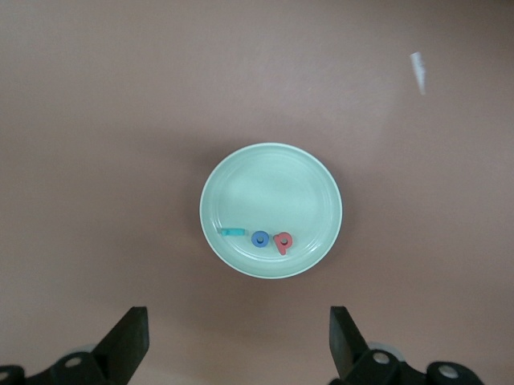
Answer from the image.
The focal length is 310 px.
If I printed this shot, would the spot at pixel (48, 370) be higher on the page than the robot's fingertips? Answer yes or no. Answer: no
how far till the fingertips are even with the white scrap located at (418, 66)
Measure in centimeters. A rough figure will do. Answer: roughly 26 cm
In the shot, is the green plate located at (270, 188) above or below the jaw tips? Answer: above
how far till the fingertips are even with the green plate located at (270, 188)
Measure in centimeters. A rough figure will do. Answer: roughly 29 cm
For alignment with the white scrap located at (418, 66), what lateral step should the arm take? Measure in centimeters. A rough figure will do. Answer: right by 22 cm
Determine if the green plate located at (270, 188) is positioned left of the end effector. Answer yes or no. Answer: no
